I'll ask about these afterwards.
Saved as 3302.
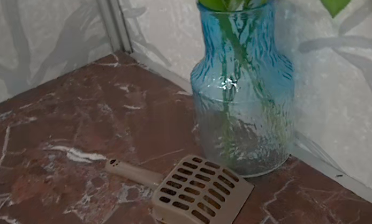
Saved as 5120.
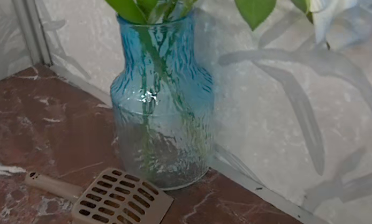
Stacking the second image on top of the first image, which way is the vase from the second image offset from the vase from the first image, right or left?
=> Left
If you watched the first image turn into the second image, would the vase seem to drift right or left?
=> Left
